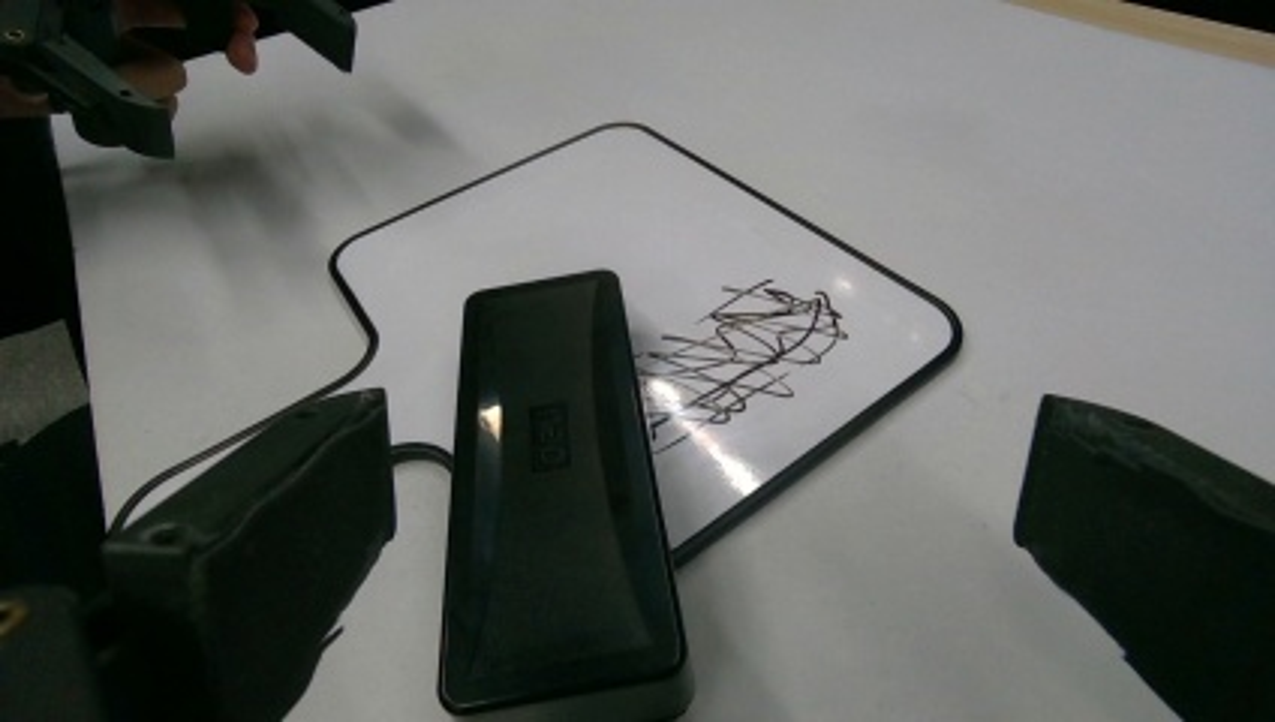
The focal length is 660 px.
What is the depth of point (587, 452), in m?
0.160
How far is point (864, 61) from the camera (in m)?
0.359
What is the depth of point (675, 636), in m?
0.128
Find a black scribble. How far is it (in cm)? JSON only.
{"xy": [777, 329], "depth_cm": 22.2}
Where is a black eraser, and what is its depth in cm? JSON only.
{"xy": [563, 639], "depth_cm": 12.9}
